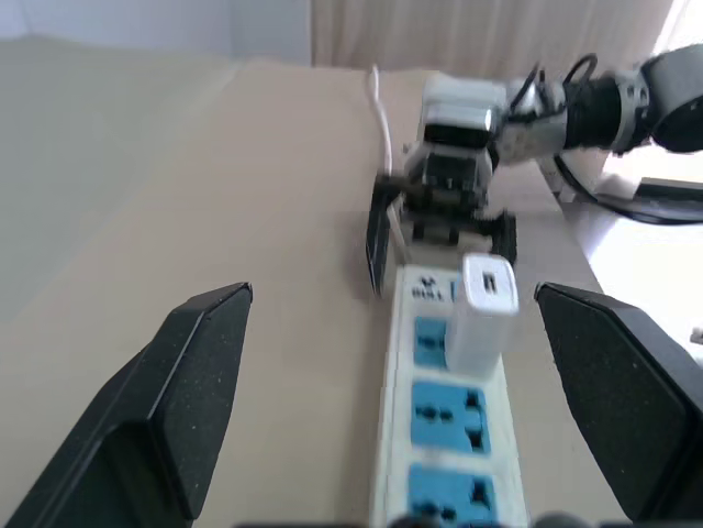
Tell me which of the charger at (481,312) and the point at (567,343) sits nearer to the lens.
The point at (567,343)
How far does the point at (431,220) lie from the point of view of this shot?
About 12.4 inches
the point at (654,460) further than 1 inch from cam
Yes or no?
Yes
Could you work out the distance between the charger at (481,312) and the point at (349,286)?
About 5.4 inches
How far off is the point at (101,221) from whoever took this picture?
About 13.4 inches
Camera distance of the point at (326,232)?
About 14.0 inches
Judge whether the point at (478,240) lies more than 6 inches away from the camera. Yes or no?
Yes
